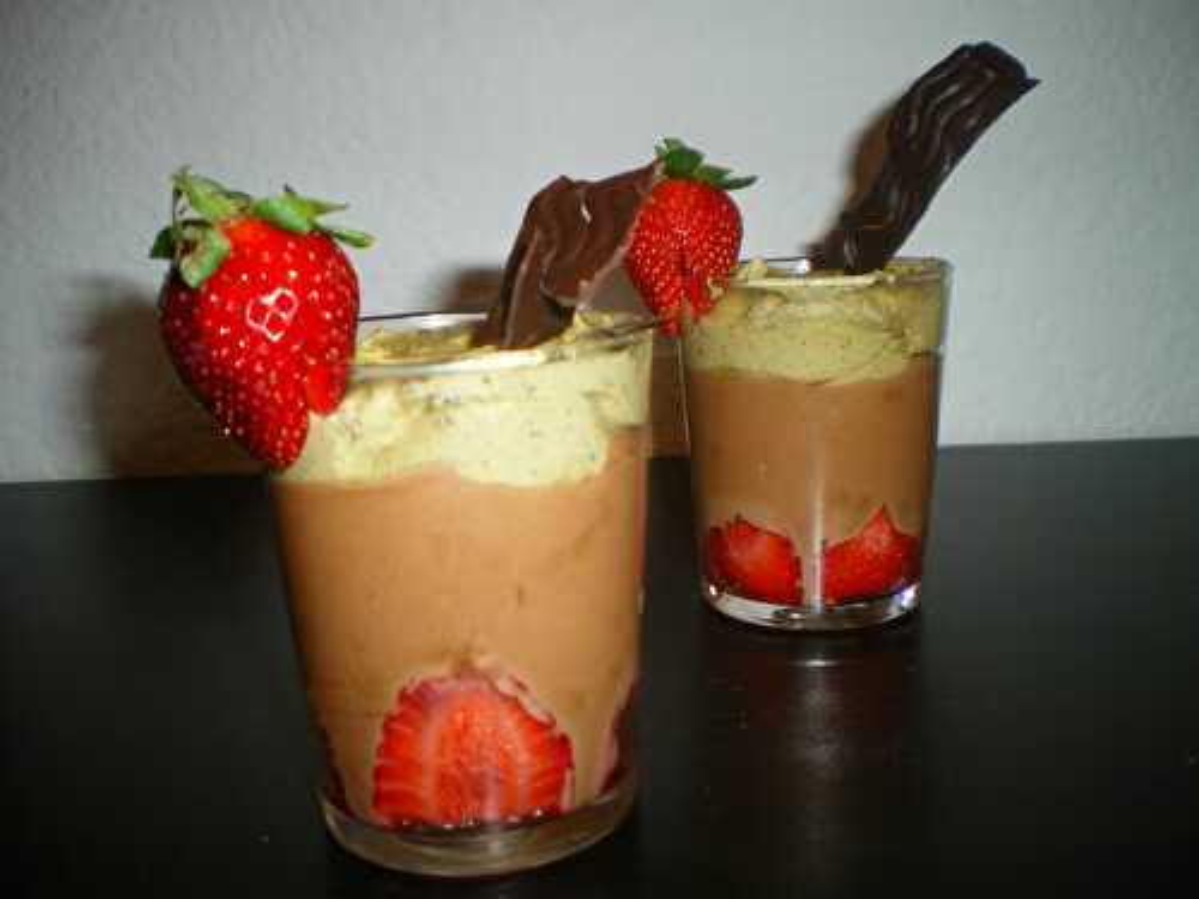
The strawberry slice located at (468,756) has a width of 3 cm.
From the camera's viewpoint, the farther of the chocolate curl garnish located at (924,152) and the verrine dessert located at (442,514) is the chocolate curl garnish.
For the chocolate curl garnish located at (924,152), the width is 2 cm.
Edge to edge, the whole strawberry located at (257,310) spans 3 cm.
